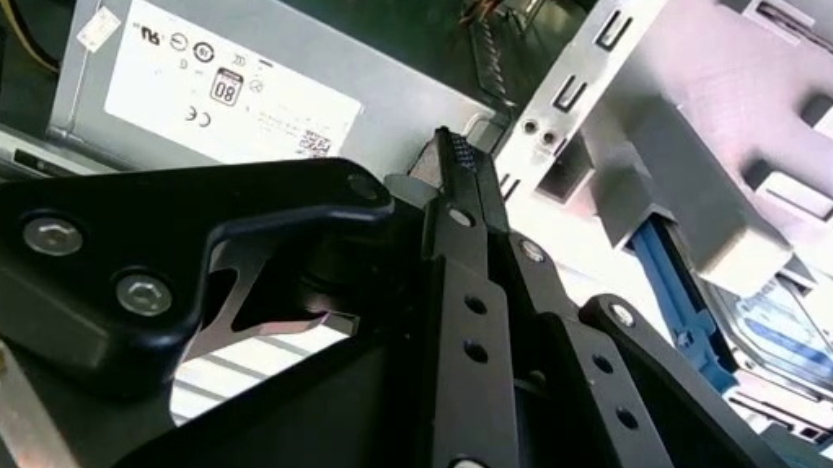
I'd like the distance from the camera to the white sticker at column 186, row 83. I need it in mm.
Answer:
approximately 211 mm
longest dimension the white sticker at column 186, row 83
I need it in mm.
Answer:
approximately 77 mm
